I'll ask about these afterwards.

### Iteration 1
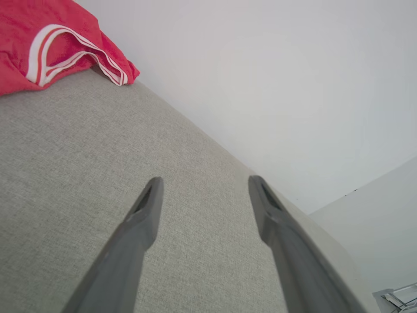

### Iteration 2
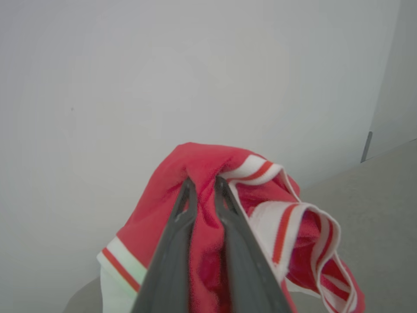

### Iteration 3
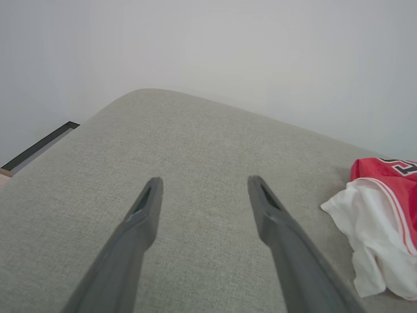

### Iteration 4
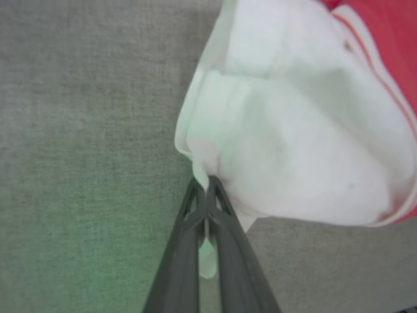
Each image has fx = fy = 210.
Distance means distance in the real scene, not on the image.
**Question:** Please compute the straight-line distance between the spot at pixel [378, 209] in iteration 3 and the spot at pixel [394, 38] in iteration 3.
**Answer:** Around 48.9 cm.

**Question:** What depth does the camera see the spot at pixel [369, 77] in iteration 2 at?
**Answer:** Around 57.7 cm.

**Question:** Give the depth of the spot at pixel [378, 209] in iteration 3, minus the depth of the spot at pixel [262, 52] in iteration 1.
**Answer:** -30.0 cm.

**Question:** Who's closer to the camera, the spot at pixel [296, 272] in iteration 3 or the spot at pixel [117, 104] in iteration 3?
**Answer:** The spot at pixel [296, 272] in iteration 3.

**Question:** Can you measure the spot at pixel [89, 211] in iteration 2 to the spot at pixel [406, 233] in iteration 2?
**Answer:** Around 71.6 cm.

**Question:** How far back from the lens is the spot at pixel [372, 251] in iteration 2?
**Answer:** Around 41.0 cm.

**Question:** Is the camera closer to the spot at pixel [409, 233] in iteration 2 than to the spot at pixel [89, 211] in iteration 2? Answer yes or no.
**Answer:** Yes.

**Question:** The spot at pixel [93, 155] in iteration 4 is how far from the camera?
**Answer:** Around 9.9 cm.

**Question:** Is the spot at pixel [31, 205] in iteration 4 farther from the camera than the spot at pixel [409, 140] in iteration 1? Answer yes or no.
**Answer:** No.

